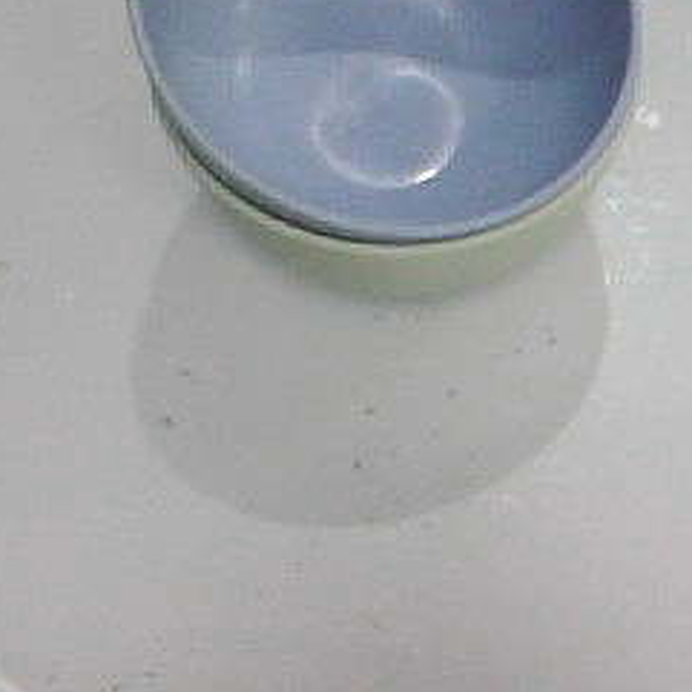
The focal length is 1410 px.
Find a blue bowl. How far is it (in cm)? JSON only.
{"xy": [391, 55], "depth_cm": 43.0}
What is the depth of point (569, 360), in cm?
41.8
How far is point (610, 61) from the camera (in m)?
0.396
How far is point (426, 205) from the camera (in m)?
0.419
